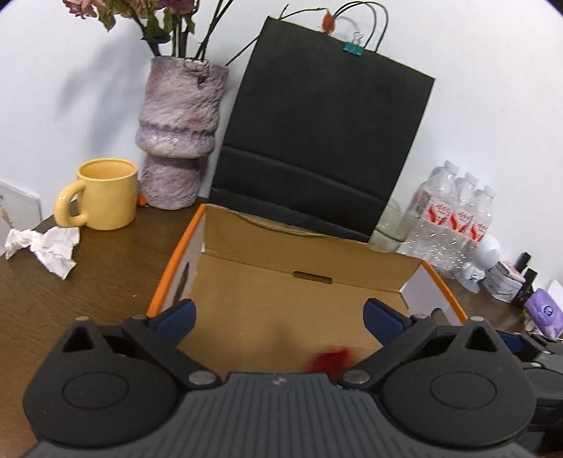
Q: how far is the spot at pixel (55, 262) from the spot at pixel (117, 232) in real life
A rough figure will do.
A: Around 11cm
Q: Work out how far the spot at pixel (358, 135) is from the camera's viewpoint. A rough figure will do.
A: Around 33cm
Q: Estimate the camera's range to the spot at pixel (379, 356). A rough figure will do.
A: Around 7cm
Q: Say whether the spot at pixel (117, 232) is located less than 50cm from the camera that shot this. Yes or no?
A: Yes
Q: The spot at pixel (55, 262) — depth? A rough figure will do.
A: Around 22cm
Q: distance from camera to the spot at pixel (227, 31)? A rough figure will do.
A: Around 35cm
